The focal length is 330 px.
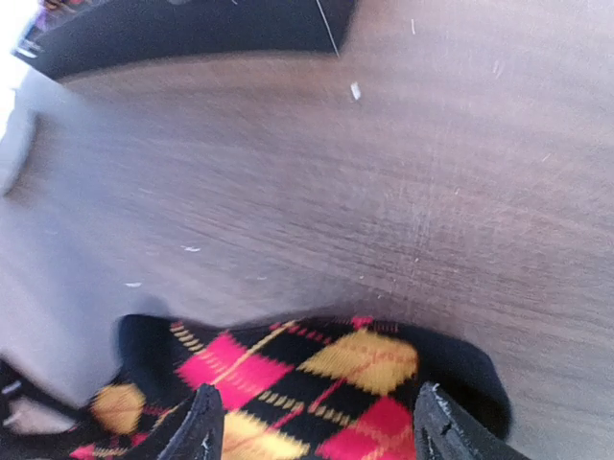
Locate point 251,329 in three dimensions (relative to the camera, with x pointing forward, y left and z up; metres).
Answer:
(0.137, 0.026, -0.044)

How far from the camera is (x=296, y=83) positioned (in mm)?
159

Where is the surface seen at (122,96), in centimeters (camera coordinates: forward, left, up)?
(20.8, 14.6, 10.2)

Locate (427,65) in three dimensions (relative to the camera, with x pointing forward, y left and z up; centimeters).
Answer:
(14.0, -5.7, 8.0)

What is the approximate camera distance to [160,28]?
0.159 meters

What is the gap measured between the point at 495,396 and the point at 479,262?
0.055m

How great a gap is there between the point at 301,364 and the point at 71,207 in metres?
0.206

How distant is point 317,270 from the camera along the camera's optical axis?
135mm

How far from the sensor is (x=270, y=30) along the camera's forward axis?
0.147 m

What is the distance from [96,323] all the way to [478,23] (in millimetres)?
286

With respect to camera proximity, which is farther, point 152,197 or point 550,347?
point 152,197

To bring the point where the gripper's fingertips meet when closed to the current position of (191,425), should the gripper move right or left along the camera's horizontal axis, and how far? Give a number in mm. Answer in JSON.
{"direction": "left", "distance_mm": 33}

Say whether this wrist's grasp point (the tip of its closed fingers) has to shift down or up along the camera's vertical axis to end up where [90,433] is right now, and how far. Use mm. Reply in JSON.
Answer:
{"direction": "down", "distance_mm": 63}

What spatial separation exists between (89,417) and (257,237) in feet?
0.501

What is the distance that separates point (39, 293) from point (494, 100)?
33.3cm

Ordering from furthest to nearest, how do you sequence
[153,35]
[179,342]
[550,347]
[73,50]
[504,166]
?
[73,50], [153,35], [179,342], [504,166], [550,347]

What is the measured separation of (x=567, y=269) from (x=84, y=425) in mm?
256

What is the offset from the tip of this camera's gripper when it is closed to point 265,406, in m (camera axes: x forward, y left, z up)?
(0.028, 0.021, -0.020)

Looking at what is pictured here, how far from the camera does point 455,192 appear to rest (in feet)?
0.408

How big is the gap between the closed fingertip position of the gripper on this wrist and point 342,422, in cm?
2.8

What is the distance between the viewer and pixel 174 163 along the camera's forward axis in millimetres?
172

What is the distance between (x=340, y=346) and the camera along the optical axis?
0.120 m

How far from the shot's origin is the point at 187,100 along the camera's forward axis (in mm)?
181

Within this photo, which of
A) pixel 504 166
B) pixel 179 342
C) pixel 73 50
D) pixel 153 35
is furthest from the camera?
pixel 73 50

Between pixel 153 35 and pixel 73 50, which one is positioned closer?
pixel 153 35

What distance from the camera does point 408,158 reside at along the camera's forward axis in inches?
5.25

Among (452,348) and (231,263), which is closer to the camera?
(452,348)
